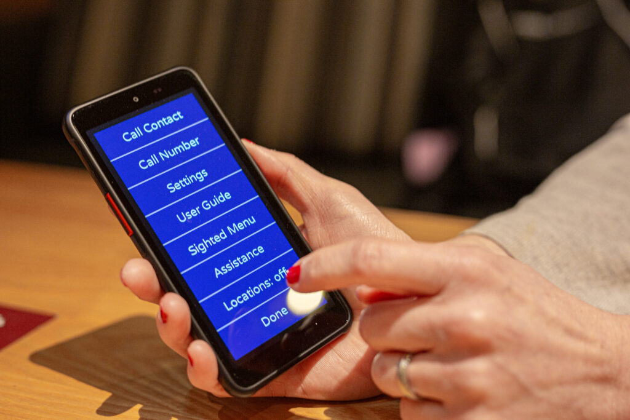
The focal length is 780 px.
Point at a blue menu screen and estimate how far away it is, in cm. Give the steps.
Location: (205, 217)
Edge pixels: (143, 110), (273, 335)
Size in the image = sqrt((273 - 143)**2 + (335 - 110)**2) = 260 px
Real size ~ 12.0 cm
Depth = focal length * real size / size in the image = 780 * 12.0 / 260 = 36.0 cm
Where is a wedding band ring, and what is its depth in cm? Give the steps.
Location: (403, 377)
Edge pixels: (402, 356), (409, 398)
Size in the image = sqrt((409 - 402)**2 + (398 - 356)**2) = 43 px
Real size ~ 1.6 cm
Depth = focal length * real size / size in the image = 780 * 1.6 / 43 = 29.0 cm
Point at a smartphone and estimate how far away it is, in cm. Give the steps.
Location: (207, 224)
Edge pixels: (119, 90), (297, 362)
Size in the image = sqrt((297 - 119)**2 + (362 - 90)**2) = 325 px
Real size ~ 14.9 cm
Depth = focal length * real size / size in the image = 780 * 14.9 / 325 = 35.8 cm
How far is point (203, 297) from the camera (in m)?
0.34
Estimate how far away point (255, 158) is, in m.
0.40
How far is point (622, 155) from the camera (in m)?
0.48
